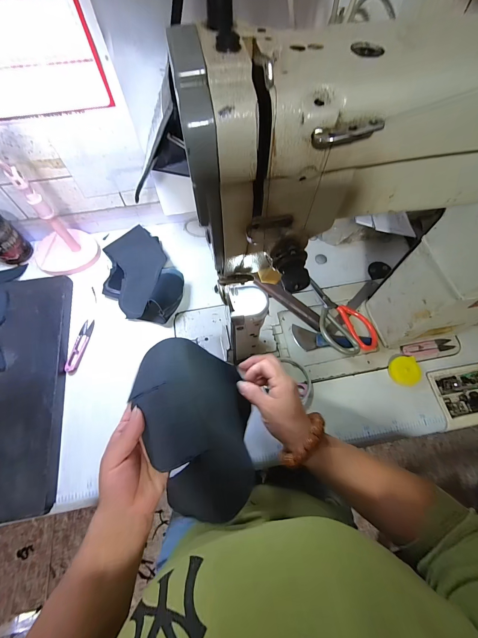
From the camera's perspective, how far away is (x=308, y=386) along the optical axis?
0.459m

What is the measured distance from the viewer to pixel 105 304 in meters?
0.544

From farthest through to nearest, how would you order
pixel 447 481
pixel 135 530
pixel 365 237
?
pixel 447 481 → pixel 365 237 → pixel 135 530

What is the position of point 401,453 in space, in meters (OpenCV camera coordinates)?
(0.648, 0.537, 1.081)

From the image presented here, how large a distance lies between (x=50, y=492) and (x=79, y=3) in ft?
2.102

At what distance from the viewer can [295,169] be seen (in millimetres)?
142

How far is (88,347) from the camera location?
0.500m

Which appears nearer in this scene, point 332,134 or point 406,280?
point 332,134

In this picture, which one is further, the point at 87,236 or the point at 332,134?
the point at 87,236

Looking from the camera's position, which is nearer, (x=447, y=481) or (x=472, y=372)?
(x=472, y=372)

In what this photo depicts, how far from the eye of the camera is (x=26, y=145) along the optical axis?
455 mm

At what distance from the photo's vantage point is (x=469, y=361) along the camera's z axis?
1.636 feet

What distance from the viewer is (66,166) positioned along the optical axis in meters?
0.498

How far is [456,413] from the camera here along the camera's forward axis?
46.8 centimetres

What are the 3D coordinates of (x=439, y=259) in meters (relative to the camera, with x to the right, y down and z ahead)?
(0.257, -0.076, 0.348)

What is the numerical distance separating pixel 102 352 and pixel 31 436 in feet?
0.526

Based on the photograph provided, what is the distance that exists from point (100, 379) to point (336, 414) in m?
0.418

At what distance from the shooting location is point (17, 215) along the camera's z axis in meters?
0.566

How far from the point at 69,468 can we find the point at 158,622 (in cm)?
30.9

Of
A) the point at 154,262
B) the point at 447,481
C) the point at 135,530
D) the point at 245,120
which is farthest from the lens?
the point at 447,481

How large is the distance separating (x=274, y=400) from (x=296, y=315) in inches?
9.50

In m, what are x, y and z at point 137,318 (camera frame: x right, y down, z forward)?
(-0.194, -0.002, 0.517)

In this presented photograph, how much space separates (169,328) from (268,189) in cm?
40.6
